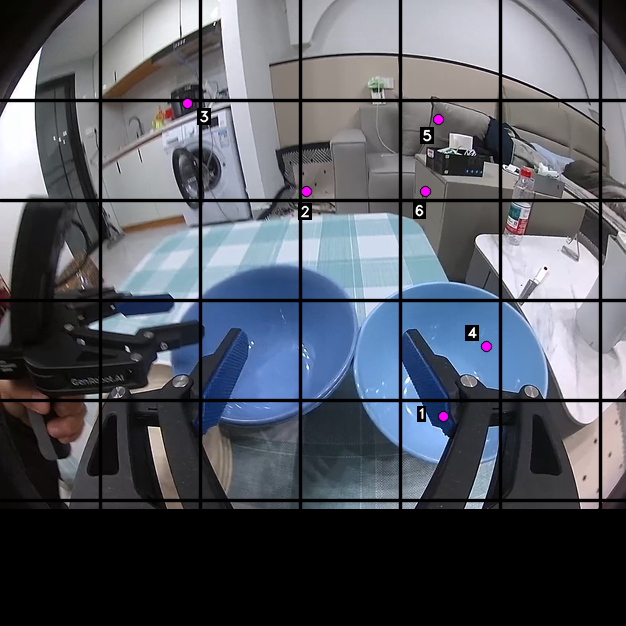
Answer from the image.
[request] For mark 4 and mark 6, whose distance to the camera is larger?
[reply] Mark 6.
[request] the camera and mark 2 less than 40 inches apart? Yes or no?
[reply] No.
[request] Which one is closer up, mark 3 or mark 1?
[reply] Mark 1.
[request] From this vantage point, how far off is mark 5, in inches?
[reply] 42.5 inches.
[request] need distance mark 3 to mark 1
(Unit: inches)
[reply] 79.1 inches.
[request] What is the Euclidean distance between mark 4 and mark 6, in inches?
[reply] 30.6 inches.
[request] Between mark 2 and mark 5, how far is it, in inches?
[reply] 50.1 inches.
